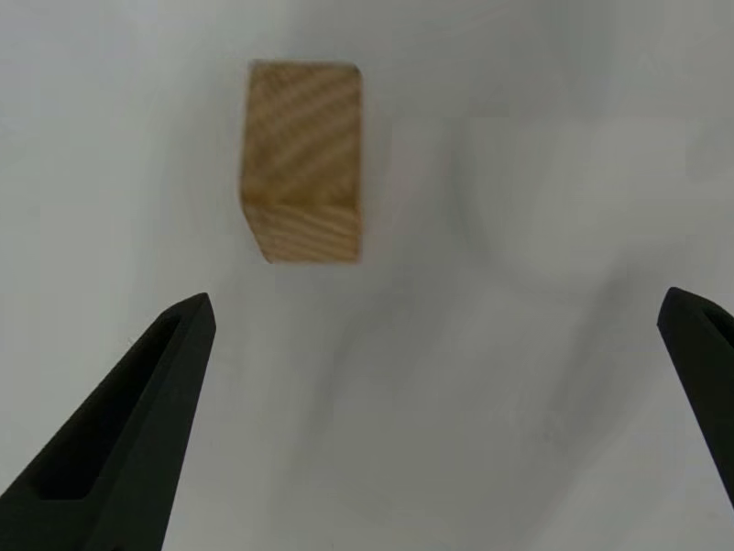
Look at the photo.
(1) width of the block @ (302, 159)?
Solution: I'd put it at 2.6 cm.
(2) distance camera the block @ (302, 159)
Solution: 12.9 cm.
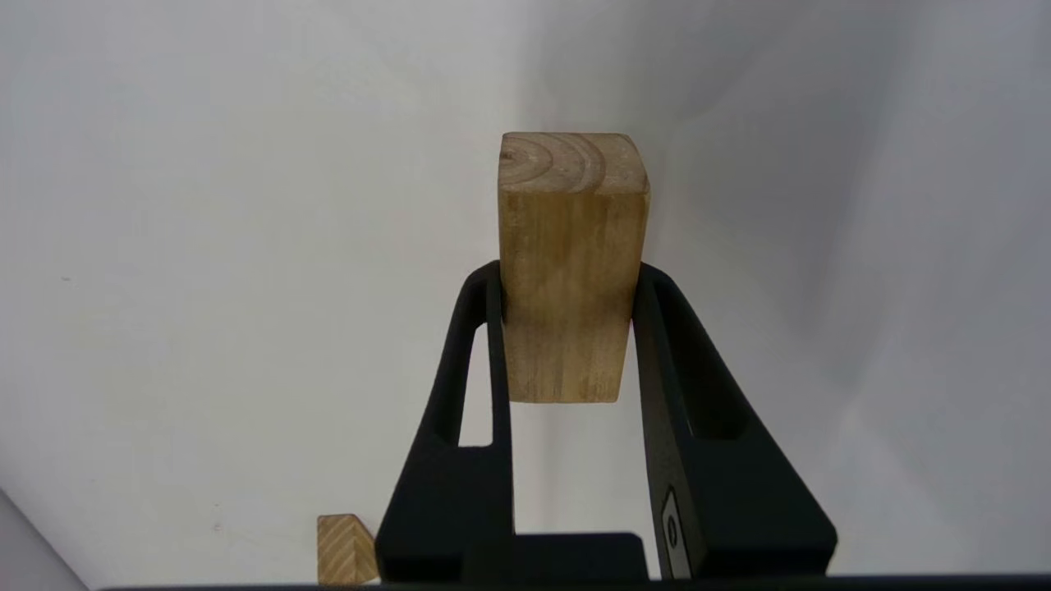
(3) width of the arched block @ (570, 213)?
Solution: I'd put it at 2.9 cm.
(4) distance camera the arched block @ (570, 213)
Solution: 10.2 cm.
